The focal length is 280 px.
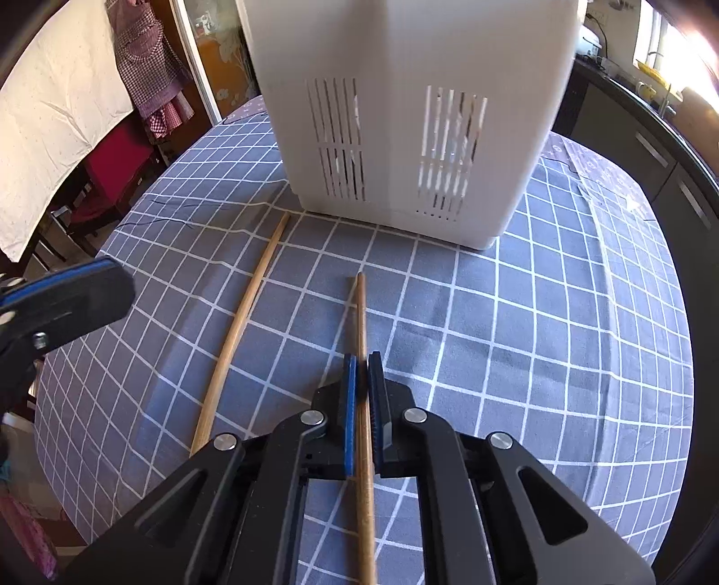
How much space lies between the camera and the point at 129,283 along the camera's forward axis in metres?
0.07

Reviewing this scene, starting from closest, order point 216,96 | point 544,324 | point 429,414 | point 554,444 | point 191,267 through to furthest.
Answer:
point 429,414 < point 554,444 < point 544,324 < point 191,267 < point 216,96

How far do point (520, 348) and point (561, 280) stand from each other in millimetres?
62

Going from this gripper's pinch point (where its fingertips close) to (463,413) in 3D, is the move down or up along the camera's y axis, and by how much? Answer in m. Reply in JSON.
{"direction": "down", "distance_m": 0.018}

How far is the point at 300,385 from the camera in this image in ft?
0.42

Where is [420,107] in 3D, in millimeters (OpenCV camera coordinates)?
(25, -76, 91)

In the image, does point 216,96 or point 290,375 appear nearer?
point 290,375

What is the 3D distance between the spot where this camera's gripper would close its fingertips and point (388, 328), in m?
0.03

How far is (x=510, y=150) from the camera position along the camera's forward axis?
92 millimetres

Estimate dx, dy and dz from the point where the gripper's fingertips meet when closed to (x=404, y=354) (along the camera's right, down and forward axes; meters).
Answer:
(0.022, -0.008, 0.003)

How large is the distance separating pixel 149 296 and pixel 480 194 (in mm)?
222

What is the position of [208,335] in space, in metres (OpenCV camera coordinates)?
(-0.087, 0.023, 0.144)

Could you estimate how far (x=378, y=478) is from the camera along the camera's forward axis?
10.5 cm

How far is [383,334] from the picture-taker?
13.8cm

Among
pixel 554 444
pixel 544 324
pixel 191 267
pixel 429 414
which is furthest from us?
pixel 191 267

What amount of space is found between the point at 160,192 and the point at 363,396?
0.28 m

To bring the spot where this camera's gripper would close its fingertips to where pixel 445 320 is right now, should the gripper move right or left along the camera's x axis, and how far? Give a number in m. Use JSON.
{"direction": "right", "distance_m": 0.044}

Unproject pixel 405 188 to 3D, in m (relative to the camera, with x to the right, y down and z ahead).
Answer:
(0.025, -0.056, 0.135)

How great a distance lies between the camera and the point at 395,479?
104 millimetres

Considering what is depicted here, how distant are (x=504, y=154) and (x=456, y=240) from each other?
0.224 ft

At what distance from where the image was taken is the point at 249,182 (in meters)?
0.21

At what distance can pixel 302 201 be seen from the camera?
0.573ft

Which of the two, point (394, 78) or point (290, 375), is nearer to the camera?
point (394, 78)

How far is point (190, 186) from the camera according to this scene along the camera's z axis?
8.68 inches

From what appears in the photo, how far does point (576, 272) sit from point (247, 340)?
0.704ft

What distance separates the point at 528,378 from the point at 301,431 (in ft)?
0.38

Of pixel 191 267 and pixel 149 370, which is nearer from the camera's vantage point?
pixel 149 370
